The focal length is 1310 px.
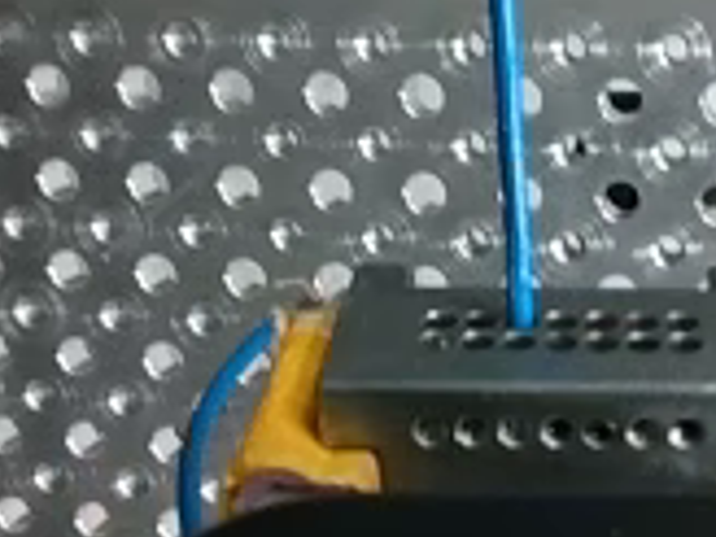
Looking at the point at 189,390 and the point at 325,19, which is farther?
the point at 189,390

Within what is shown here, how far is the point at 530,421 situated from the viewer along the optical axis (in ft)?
0.393

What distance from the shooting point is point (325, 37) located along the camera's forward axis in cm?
27.9

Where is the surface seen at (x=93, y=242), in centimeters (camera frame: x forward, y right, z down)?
(29.9, -5.6, -0.6)

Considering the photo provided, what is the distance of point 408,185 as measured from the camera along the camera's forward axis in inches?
11.21

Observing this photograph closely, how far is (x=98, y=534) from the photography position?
32.4 centimetres

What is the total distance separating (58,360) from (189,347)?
0.100 ft

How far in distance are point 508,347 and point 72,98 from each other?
18.6cm

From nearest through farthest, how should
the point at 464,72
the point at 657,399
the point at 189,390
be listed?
the point at 657,399 → the point at 464,72 → the point at 189,390

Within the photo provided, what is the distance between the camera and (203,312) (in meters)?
0.299

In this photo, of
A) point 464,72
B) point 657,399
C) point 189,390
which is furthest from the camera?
point 189,390

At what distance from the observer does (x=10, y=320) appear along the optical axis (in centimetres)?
30.9

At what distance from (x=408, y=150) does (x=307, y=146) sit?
0.021m

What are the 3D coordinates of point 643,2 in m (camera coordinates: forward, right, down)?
(0.267, 0.059, -0.055)

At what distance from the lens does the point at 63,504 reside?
32.4 cm

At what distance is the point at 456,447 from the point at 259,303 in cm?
17.5

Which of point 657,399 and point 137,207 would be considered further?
point 137,207

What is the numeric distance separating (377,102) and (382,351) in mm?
160

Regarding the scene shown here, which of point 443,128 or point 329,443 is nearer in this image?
point 329,443

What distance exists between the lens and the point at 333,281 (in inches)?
11.43

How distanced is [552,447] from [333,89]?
0.171m

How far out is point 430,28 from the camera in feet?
0.898

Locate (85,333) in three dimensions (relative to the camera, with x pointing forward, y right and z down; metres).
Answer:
(0.306, -0.060, 0.015)
